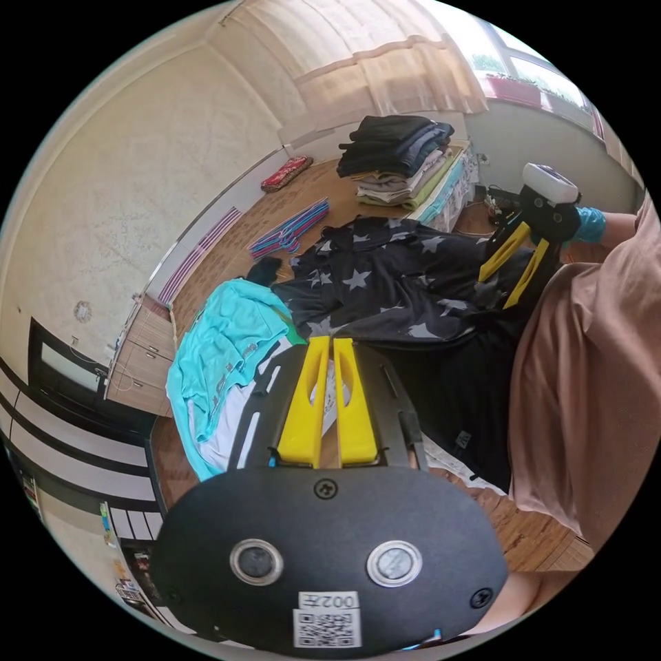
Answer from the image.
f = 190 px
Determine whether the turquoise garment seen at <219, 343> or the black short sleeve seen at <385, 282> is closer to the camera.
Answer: black short sleeve
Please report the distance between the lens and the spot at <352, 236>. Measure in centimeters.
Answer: 65.3
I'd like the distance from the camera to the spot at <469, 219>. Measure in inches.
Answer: 43.4
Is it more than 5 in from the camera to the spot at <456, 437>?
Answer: Yes
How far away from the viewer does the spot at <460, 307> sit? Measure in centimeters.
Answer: 35.4
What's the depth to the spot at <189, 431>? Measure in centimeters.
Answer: 49.8
